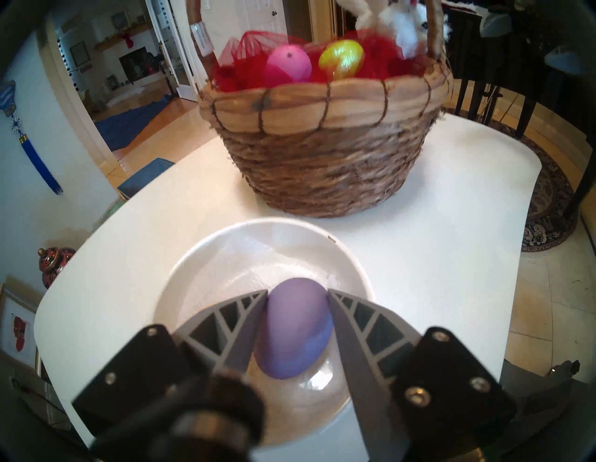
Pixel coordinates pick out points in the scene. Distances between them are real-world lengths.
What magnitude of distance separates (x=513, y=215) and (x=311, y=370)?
25.4 centimetres

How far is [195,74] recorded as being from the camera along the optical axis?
2.73 metres

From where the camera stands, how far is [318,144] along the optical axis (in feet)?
0.51

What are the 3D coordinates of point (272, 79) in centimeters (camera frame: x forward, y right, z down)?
(17.5, -2.0, -12.4)

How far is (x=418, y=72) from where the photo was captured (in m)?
0.19

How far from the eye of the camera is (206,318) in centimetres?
8.9

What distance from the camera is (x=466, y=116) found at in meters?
1.83

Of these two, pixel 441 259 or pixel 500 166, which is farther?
pixel 500 166

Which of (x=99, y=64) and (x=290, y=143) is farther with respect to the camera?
(x=99, y=64)

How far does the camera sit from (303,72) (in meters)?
0.17

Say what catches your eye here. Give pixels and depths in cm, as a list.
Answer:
- white tag [201, 39]: 18.2 cm
- basket [326, 154]: 16.3 cm
- white bowl [194, 274]: 16.2 cm
- purple egg [294, 326]: 11.4 cm

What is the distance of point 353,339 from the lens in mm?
84

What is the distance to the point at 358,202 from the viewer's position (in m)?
0.21

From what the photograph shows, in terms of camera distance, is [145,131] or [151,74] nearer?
[145,131]

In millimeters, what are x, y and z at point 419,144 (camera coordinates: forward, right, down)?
(193, 110, -77)

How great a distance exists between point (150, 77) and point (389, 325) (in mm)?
5452

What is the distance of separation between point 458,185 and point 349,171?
160 millimetres

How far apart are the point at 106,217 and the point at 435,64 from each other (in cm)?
137.3
